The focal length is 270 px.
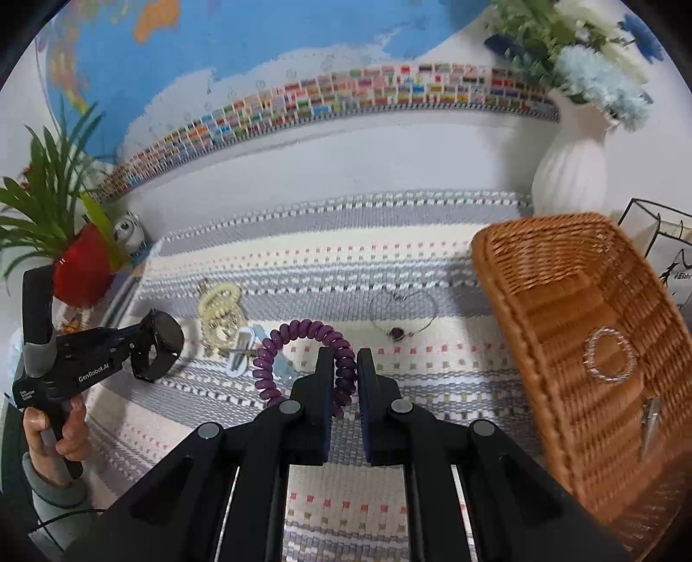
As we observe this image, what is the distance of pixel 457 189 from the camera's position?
0.311 metres

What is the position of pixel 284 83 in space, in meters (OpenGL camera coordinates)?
(-0.071, 0.240, -0.239)

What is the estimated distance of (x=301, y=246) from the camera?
1.030ft

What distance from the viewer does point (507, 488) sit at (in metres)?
0.040

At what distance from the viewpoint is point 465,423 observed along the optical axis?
0.511ft

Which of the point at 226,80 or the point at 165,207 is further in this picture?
the point at 165,207

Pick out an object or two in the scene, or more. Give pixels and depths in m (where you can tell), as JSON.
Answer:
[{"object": "clear bead bracelet", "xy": [610, 355]}, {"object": "dark pendant", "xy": [396, 332], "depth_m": 0.213}, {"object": "wicker basket", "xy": [541, 268], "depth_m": 0.193}, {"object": "purple coil hair tie", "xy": [277, 346]}, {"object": "glass box", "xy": [662, 234]}, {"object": "silver clip", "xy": [649, 422]}]

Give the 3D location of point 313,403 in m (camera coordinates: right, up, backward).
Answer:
(-0.010, -0.038, -0.081)

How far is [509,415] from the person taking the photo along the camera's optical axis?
0.489 ft

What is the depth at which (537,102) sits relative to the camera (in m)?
0.196

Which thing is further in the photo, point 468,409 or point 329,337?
point 468,409

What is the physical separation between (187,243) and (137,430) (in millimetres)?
304

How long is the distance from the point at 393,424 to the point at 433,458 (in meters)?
0.020

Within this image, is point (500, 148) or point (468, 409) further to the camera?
point (500, 148)

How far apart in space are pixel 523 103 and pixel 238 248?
1.373 ft

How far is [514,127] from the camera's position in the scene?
0.767 ft

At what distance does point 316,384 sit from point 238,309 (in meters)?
0.199

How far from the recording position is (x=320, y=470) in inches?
6.15
